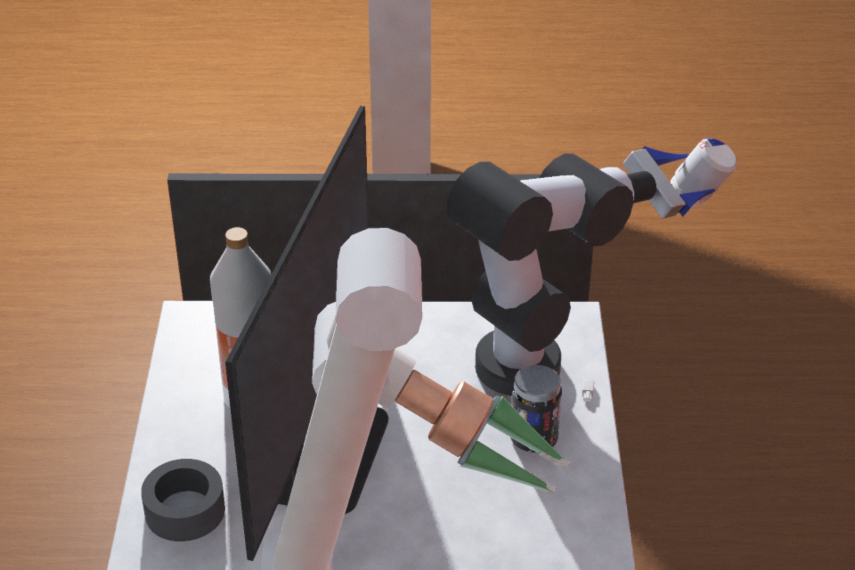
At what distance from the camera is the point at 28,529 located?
3.113 m

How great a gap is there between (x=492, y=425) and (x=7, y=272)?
7.442 ft

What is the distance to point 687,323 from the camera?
142.33 inches

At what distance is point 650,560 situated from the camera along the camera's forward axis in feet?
10.014

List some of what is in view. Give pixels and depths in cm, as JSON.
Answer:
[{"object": "jar", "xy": [704, 168], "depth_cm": 241.5}, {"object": "plug", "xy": [588, 389], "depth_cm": 232.4}]

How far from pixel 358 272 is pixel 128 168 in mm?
2672

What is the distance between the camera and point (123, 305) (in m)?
3.664

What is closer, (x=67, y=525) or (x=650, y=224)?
(x=67, y=525)

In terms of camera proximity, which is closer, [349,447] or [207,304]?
[349,447]

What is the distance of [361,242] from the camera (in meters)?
1.592

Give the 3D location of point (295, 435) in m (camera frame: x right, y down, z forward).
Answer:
(-0.181, 0.206, 2.079)

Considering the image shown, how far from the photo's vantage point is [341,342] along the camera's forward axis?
1614 mm

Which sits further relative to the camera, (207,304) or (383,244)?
(207,304)

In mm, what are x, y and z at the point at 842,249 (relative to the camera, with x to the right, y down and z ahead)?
(1049, -89, 3837)

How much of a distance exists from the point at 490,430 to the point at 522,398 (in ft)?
0.384

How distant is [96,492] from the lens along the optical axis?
3.191m

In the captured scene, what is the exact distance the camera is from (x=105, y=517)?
3.139 metres

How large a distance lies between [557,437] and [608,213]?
341mm
